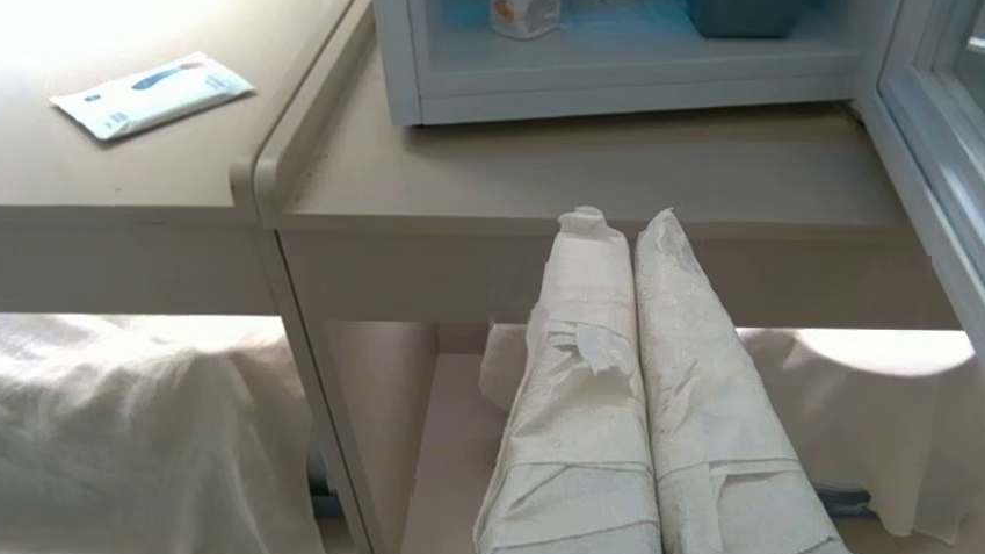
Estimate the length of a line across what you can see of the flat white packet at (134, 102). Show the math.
Actual size ~ 12.2 cm
Edges: (74, 122), (234, 72)
Size in the image = sqrt((234 - 74)**2 + (122 - 72)**2) = 168 px
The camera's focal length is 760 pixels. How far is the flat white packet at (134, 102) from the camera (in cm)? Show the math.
Distance from the camera = focal length * actual size / size in the image = 760 * 12.2 / 168 = 55.2 cm
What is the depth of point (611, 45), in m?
0.550
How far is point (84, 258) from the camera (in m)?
0.511
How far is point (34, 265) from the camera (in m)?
0.514
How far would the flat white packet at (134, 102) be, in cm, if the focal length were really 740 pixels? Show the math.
Distance from the camera = focal length * actual size / size in the image = 740 * 12.2 / 168 = 53.7 cm
